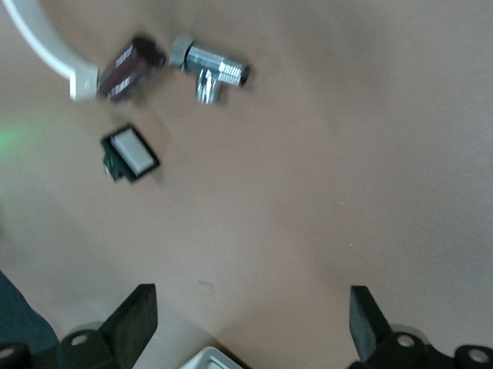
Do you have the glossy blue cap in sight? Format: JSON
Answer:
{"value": false}
At which pixel can you see a chrome fitting, and how far away, in meters? Format: JSON
Answer:
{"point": [211, 63], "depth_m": 0.235}
